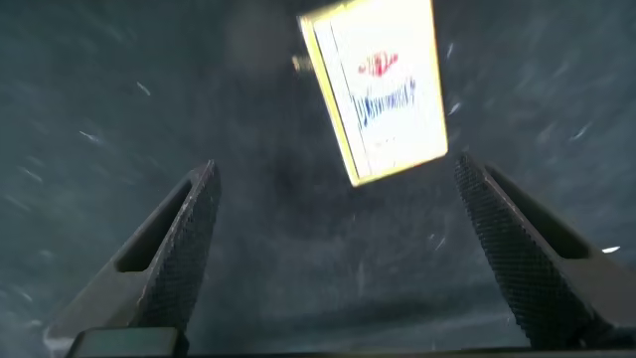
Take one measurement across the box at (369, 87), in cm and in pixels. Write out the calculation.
Real span ≈ 6.1 cm
Endpoints: (325, 101), (438, 68)
Span in the image = √((438 − 325)² + (101 − 68)²) = 118 px
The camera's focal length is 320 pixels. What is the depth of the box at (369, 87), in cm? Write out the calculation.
Depth = focal length × real span / span in the image = 320 × 6.1 / 118 = 16.5 cm
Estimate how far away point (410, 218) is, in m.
0.235
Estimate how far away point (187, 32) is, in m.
0.157
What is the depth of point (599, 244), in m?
0.282
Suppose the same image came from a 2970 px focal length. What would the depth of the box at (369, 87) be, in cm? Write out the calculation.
Depth = focal length × real span / span in the image = 2970 × 6.1 / 118 = 153.5 cm
